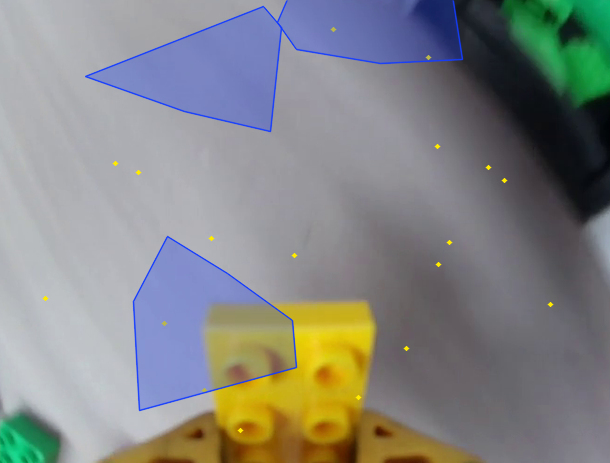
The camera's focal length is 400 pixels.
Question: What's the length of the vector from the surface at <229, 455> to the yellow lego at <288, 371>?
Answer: approximately 0.028 m

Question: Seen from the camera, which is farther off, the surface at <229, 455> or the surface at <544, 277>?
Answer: the surface at <544, 277>

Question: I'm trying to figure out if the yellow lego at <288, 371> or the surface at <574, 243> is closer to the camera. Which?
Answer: the yellow lego at <288, 371>

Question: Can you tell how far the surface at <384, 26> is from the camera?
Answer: approximately 0.170 m

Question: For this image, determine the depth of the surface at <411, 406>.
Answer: approximately 0.154 m

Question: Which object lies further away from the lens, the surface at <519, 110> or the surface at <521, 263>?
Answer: the surface at <521, 263>

